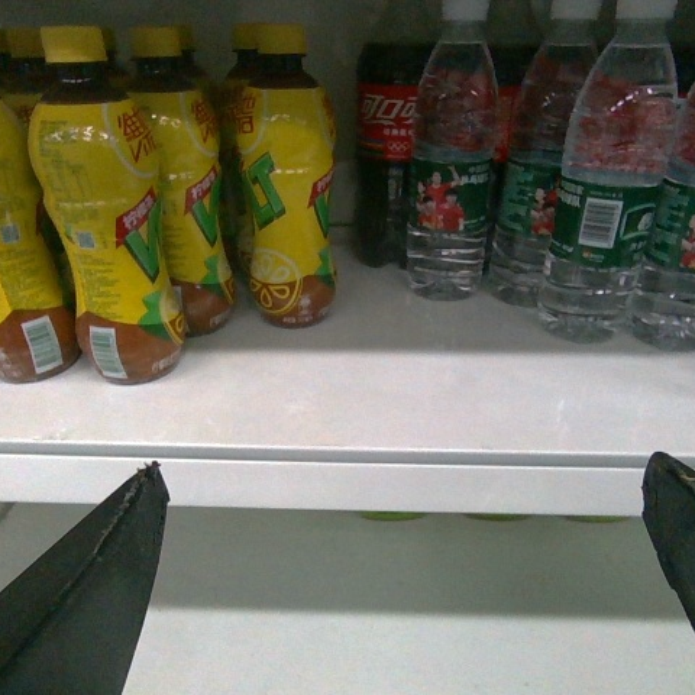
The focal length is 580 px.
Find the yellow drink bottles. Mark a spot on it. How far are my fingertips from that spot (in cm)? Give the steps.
Where the fingertips would meet: pixel (398, 494), depth ≈ 10.0 cm
Yellow drink bottles: pixel (112, 203), depth ≈ 31.4 cm
Ahead = object depth - fingertip depth = 31.4 - 10.0 = 21.4 cm
Right of the fingertips ≈ -13.7 cm
Down from the fingertips ≈ -10.9 cm
Total distance = √(ahead² + right² + down²) = √(21.4² + (-13.7)² + (-10.9)²) = 27.6 cm
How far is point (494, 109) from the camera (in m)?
0.423
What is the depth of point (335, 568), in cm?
56.1
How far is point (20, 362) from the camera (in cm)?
36.6
